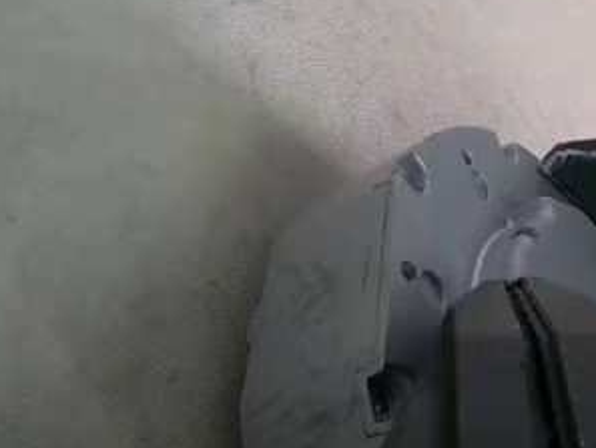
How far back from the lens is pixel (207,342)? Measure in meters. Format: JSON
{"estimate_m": 0.115}
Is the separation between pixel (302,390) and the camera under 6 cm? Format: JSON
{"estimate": false}
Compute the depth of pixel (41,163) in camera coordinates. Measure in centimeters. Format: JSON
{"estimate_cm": 11.0}
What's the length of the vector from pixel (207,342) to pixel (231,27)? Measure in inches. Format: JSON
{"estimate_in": 2.6}
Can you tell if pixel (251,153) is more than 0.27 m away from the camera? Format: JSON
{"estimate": false}
